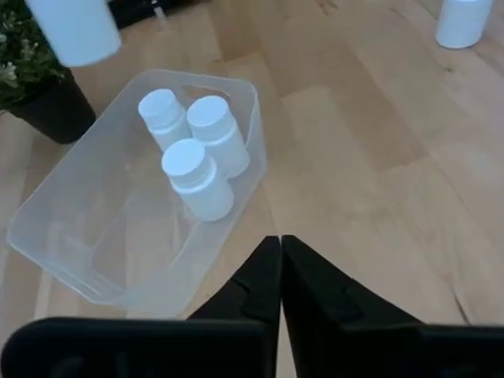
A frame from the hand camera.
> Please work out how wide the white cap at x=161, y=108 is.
Best guess: 3 cm.
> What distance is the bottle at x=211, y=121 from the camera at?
It's about 27 cm away.
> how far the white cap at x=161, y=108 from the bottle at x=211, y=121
It comes to 6 cm.
